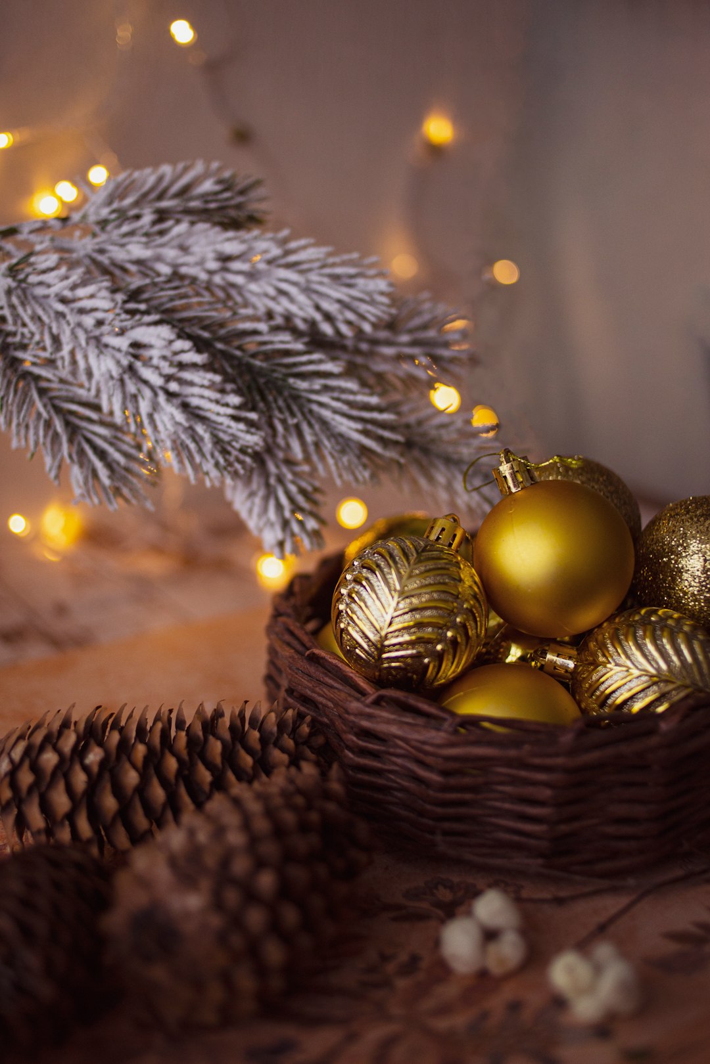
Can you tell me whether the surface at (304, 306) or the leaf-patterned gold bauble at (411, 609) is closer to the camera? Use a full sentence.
Of the surface at (304, 306) and the leaf-patterned gold bauble at (411, 609), the camera is closer to the leaf-patterned gold bauble at (411, 609).
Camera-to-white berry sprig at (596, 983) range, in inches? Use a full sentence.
The white berry sprig at (596, 983) is at a depth of 12.3 in.
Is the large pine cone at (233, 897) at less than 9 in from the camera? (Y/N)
N
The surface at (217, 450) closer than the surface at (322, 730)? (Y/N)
N
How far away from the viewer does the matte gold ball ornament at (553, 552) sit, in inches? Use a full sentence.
In this image, the depth of the matte gold ball ornament at (553, 552) is roughly 16.0 in.
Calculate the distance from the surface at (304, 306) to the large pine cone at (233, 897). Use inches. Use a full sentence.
Between the surface at (304, 306) and the large pine cone at (233, 897), the distance is 11.4 in.
